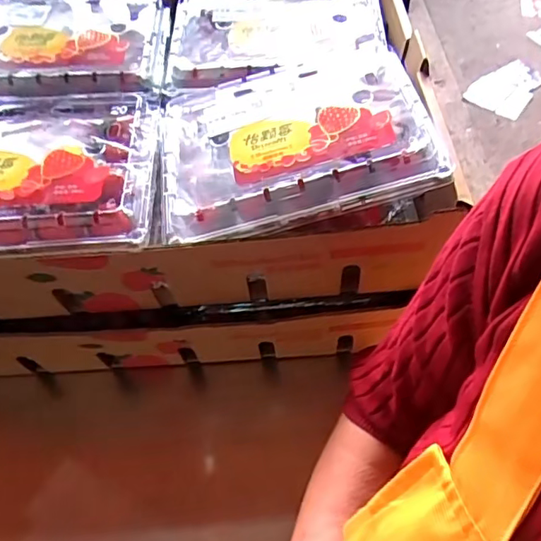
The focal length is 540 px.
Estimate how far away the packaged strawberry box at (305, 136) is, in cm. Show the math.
Endpoints: (163, 188), (431, 119)
Physical size ≈ 24.5 cm
Apparent size = √((431 − 163)² + (188 − 119)²) = 277 px
Distance from the camera = focal length × physical size ÷ apparent size = 540 × 24.5 ÷ 277 = 47.8 cm
